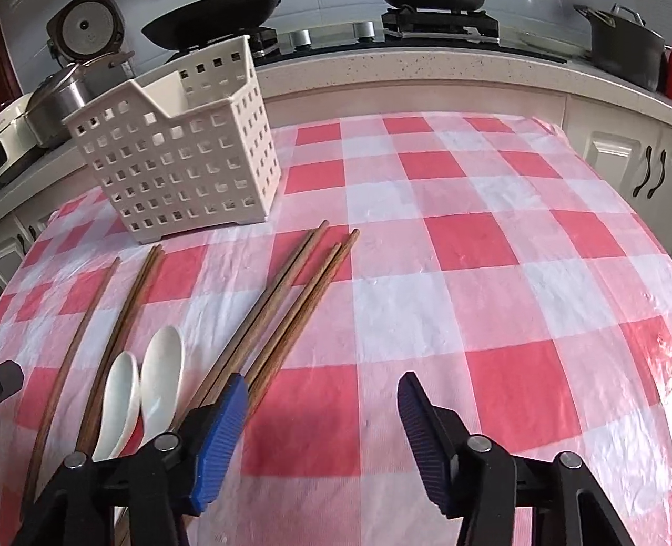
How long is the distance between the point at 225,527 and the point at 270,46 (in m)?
0.742

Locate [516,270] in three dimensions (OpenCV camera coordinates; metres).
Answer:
(0.117, -0.003, 0.189)

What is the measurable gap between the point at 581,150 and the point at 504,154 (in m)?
0.309

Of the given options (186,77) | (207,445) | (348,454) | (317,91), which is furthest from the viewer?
(317,91)

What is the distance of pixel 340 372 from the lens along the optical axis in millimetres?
159

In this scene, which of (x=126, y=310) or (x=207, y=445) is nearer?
(x=207, y=445)

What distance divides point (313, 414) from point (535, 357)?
12.1cm

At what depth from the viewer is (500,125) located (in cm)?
36.3

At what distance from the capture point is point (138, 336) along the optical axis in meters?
0.194

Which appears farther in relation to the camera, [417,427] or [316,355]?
[316,355]

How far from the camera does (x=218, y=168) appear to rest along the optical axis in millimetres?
225

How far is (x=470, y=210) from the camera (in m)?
0.238

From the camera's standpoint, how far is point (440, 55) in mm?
334

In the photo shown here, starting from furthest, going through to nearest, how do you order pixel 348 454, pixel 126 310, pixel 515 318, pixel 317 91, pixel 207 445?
pixel 317 91 → pixel 126 310 → pixel 515 318 → pixel 348 454 → pixel 207 445

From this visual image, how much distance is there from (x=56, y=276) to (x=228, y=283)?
0.262 meters

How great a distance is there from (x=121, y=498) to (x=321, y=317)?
0.471 feet

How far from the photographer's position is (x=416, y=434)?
94 millimetres

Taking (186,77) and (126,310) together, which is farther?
(186,77)

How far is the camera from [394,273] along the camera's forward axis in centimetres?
20.1

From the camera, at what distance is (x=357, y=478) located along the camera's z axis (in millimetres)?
120

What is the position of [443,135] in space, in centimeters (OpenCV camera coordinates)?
(12.8, -16.5, 34.7)

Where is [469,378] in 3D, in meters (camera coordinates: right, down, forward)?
(0.067, 0.051, 0.145)

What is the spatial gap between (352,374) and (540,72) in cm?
47.9
